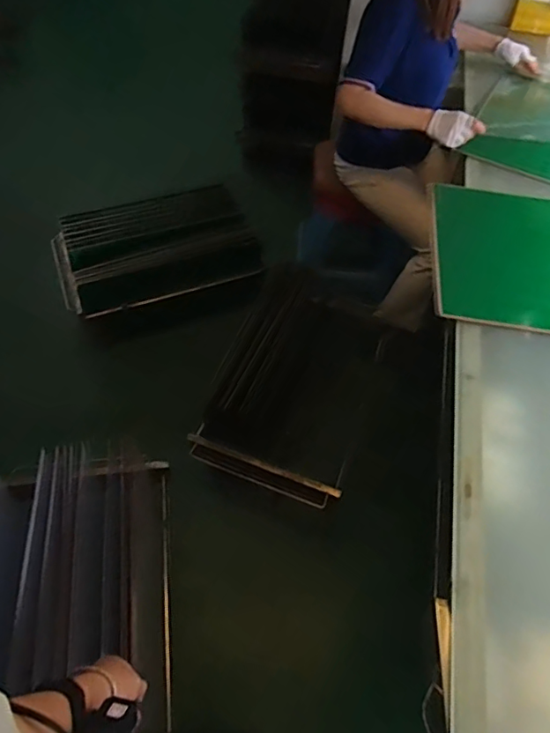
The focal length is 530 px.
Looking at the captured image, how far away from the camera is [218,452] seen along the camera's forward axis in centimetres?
123.7

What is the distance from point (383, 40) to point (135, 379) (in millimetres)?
1206

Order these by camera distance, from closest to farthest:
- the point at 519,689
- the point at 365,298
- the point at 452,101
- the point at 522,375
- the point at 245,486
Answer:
the point at 519,689 → the point at 522,375 → the point at 245,486 → the point at 452,101 → the point at 365,298

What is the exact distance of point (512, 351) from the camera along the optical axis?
89.5 centimetres

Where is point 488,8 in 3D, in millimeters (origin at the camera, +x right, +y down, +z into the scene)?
(637, -1070, 1506)

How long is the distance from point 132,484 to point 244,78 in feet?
5.50

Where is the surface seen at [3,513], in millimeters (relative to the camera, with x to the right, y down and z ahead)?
(-580, 309, 1146)

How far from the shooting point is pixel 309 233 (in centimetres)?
165.9

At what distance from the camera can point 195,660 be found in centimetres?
108.6

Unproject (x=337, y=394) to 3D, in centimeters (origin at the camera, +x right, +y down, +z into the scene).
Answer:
(15.3, 6.4, 133.2)

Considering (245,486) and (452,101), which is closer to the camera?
(245,486)

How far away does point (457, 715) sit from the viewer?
0.60 meters

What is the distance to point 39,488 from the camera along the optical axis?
1.02m

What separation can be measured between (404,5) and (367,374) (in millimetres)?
904

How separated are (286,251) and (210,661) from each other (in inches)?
43.74

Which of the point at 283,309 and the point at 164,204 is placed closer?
the point at 283,309

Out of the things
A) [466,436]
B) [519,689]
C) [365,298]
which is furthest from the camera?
[365,298]

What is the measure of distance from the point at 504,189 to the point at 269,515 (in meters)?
0.90

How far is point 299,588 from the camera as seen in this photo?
1160 millimetres

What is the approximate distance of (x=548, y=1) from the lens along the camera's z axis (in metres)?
1.59

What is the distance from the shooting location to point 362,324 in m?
1.54

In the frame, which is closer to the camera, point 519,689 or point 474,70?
point 519,689

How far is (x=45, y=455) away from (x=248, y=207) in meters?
1.01
